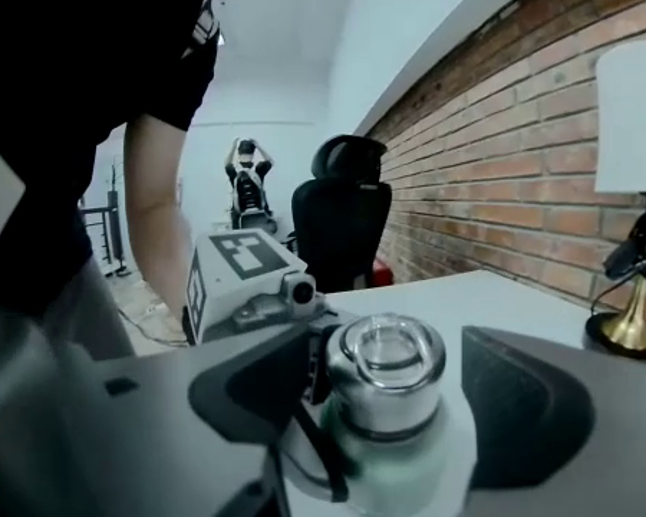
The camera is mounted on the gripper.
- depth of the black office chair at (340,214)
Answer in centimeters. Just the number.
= 71.1
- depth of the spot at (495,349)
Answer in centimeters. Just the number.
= 6.0
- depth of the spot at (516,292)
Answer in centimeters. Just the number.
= 33.9
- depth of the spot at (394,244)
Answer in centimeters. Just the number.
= 113.9
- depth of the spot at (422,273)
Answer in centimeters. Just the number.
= 84.9
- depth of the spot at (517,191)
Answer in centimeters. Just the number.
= 34.1
